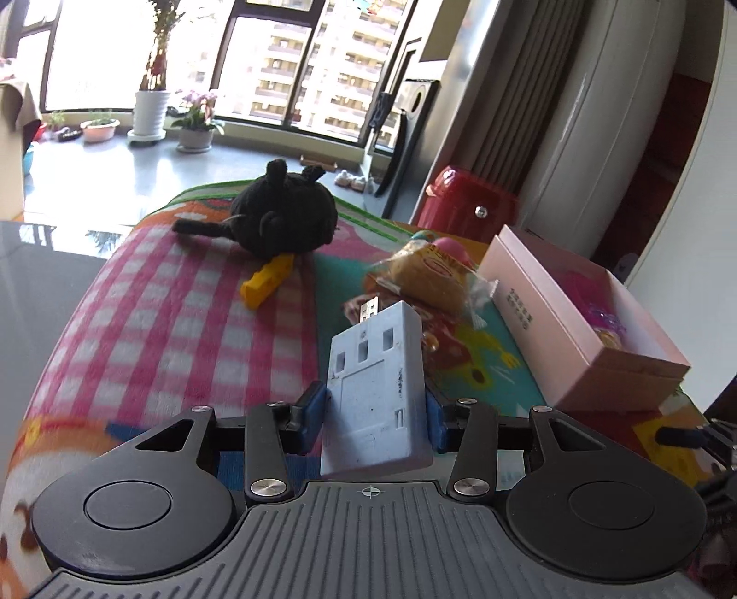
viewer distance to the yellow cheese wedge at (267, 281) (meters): 0.233
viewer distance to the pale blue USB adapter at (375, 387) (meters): 0.125
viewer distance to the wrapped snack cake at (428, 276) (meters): 0.278
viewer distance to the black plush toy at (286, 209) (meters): 0.239
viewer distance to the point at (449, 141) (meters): 1.030
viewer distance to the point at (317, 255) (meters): 0.308
